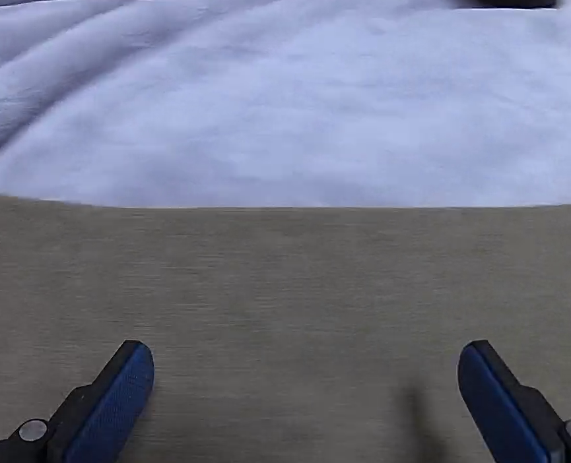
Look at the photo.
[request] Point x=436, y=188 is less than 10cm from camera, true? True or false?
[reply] False
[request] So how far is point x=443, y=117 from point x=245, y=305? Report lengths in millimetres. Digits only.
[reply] 158
